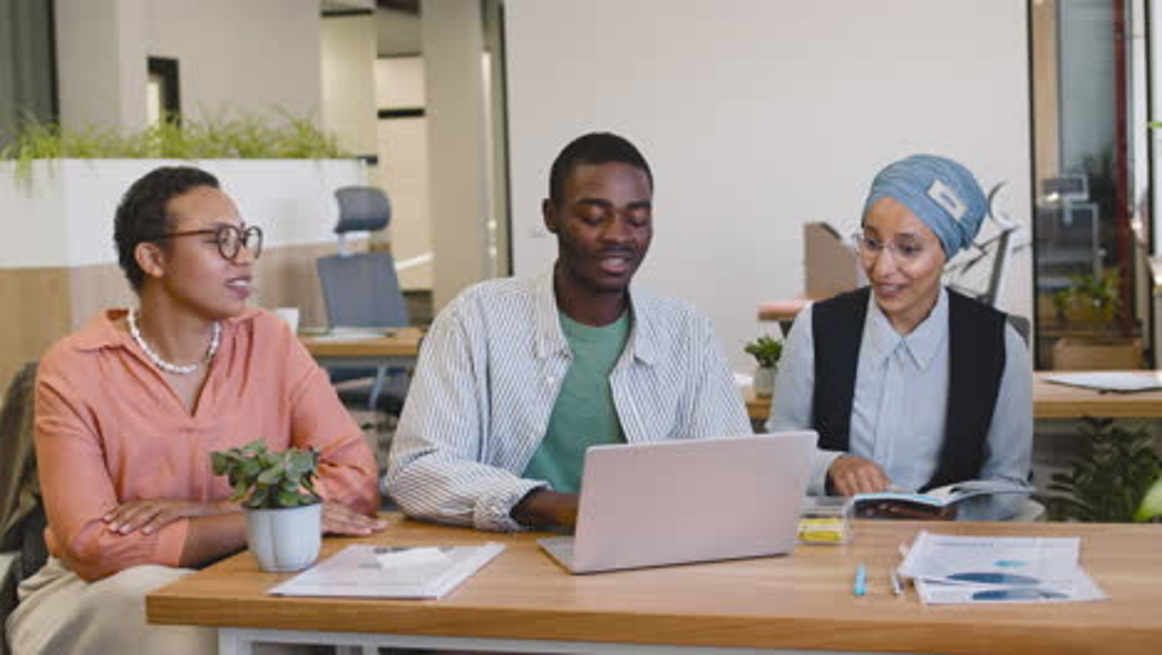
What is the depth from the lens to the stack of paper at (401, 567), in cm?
218.9
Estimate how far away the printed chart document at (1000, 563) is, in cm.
210.5
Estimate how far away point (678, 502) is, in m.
2.16
